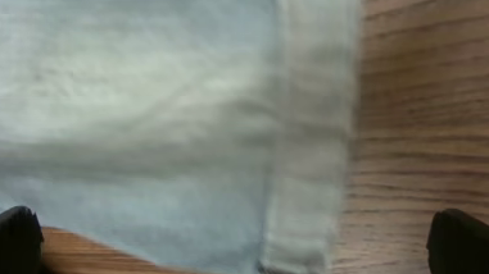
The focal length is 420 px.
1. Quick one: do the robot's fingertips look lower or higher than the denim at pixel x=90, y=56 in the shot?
lower
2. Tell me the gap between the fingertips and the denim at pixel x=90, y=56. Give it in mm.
188
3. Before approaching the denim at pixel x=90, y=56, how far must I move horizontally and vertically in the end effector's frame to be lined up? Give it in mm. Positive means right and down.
[-88, 22]
